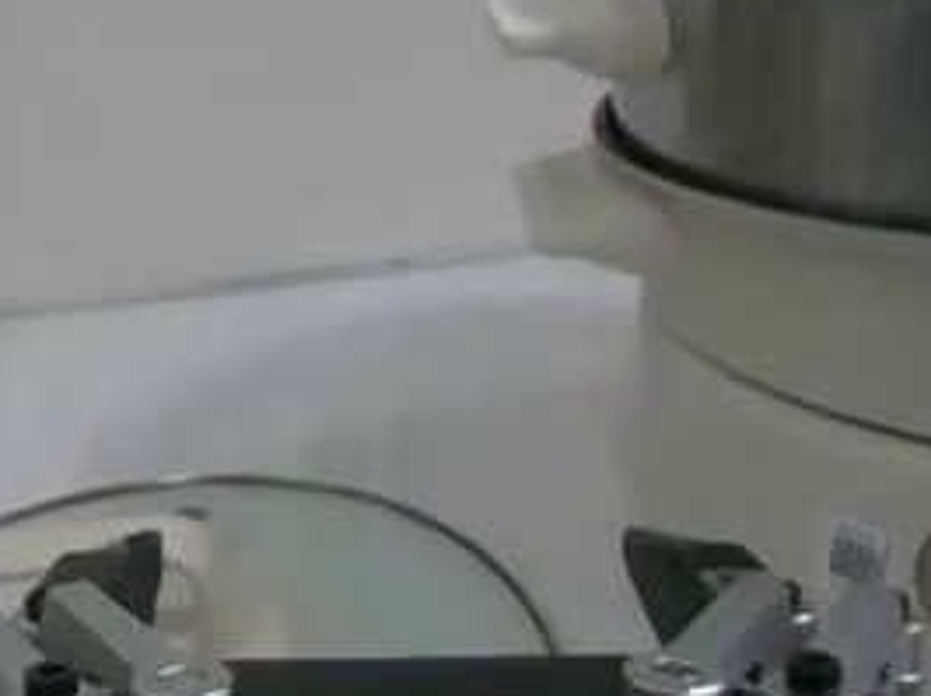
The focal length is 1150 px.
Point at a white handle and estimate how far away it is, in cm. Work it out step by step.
Location: (586, 22)
Opposite edges: (491, 24), (666, 24)
Apparent span = 666 − 491 = 175 px
True span ≈ 4.9 cm
Distance = focal length × true span ÷ apparent span = 1150 × 4.9 ÷ 175 = 32.2 cm
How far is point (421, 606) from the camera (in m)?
0.389
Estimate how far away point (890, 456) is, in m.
0.291
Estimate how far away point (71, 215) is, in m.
0.687
